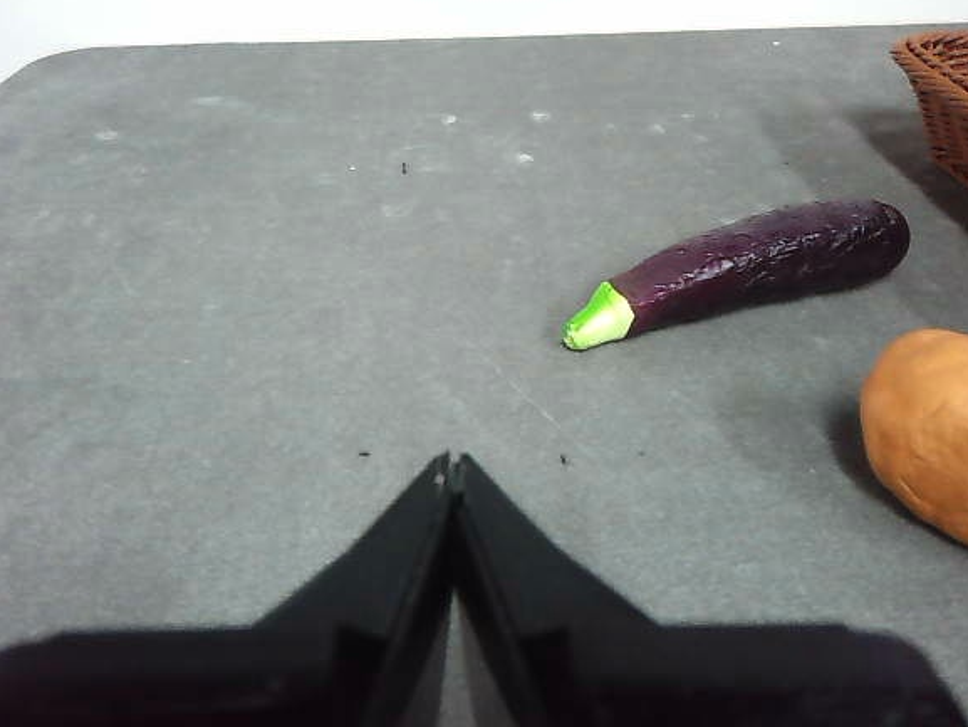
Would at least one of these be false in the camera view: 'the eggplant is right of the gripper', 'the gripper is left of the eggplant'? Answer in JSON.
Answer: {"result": "no"}
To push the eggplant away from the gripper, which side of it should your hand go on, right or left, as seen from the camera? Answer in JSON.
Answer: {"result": "left"}
